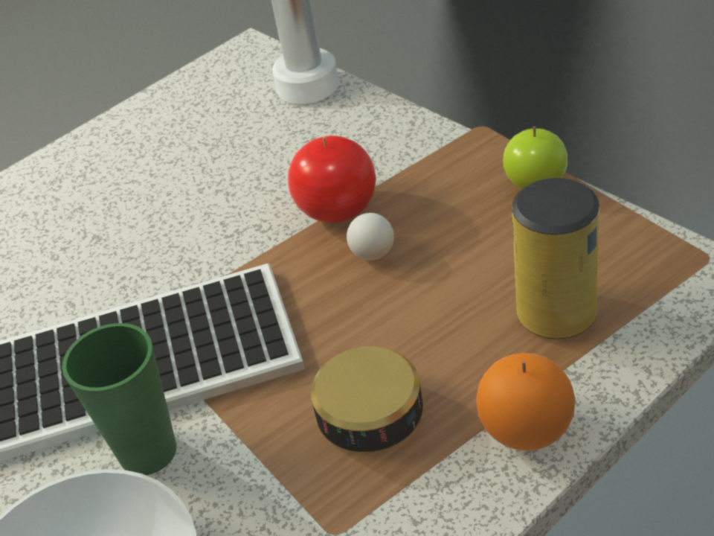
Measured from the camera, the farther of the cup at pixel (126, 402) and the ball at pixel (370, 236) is the ball.
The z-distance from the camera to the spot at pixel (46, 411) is 35 inches.
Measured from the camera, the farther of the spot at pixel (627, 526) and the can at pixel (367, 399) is the spot at pixel (627, 526).
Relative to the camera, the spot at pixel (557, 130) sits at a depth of 85 inches.
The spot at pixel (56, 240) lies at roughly 42 inches from the camera.
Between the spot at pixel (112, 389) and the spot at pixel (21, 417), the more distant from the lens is the spot at pixel (21, 417).
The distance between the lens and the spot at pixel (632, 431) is 32 inches.
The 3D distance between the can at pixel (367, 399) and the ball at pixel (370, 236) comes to 7 inches.
